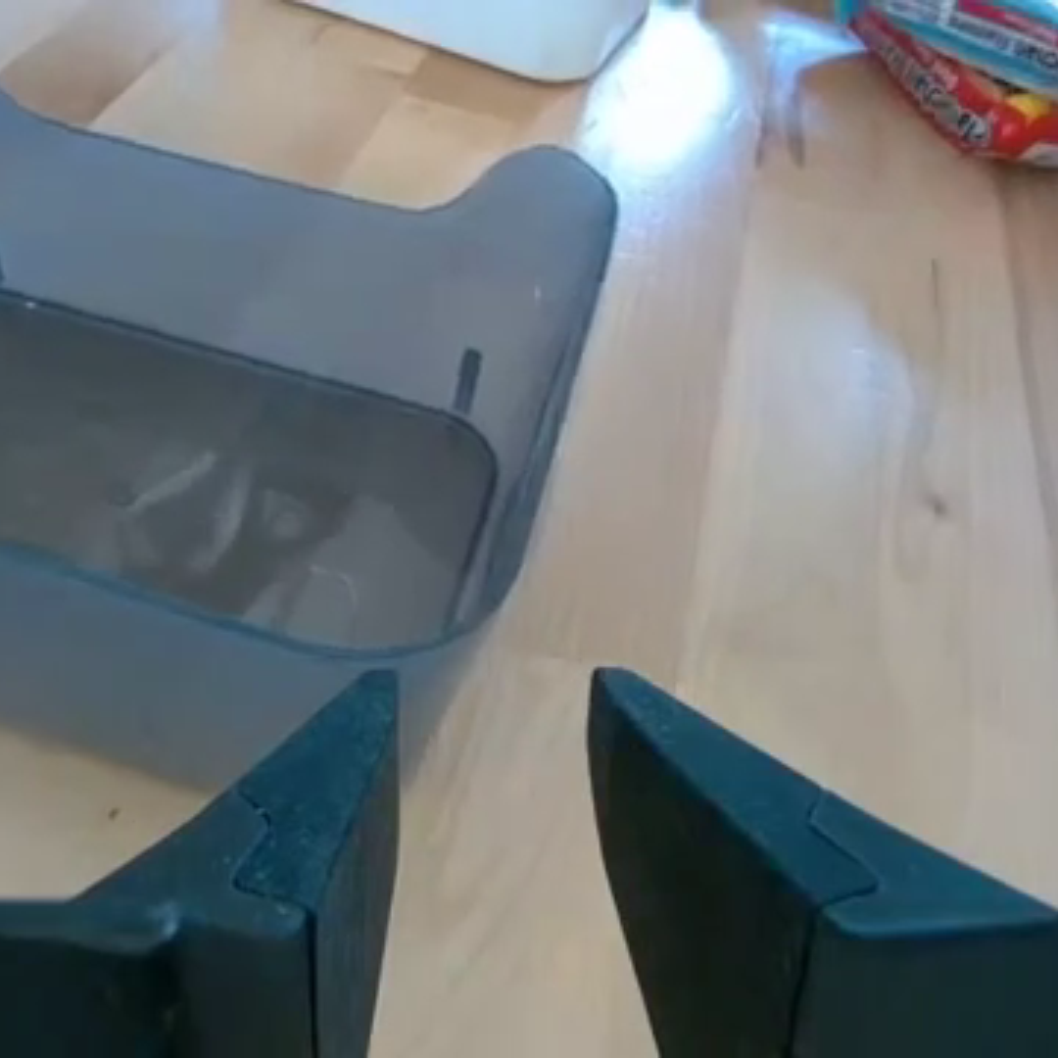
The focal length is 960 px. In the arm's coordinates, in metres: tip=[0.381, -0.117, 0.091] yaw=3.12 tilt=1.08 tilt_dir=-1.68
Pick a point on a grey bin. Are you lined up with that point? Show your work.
Grey bin: pixel (130, 471)
Where the gripper would land, going straight down: (386, 965)
Offset right in the image ≈ -0.069 m
Offset up in the image ≈ 0.118 m
Image right, in the arm's axes = (cos(yaw), sin(yaw)) = (cos(3.12), sin(3.12)) = (-1.000, 0.022)
Image up, in the arm's axes = (-sin(yaw), cos(yaw)) = (-0.022, -1.000)
Move = offset right × image right + offset up × image up = -0.069 × (-1.000, 0.022) + 0.118 × (-0.022, -1.000) = (0.066, -0.120) m
Target = tip + move = (0.381, -0.117) + (0.066, -0.120) = (0.447, -0.237) m
Length of the move = √(0.066² + (-0.120)²) = 0.137 m
Lined up (within 0.02 m)? 0.137 ≥ 0.02, so no
